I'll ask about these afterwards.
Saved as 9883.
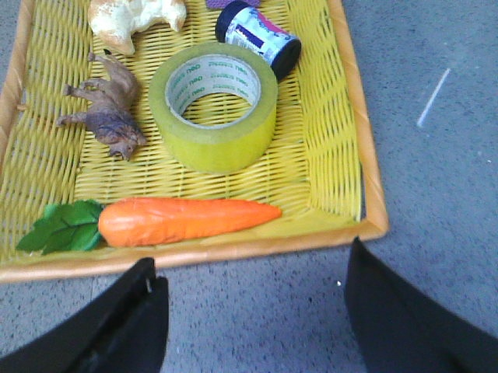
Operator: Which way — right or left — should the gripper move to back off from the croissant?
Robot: right
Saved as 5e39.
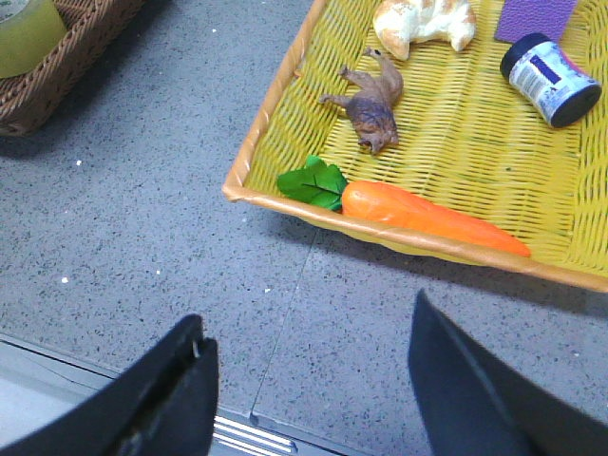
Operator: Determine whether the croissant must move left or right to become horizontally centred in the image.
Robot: left
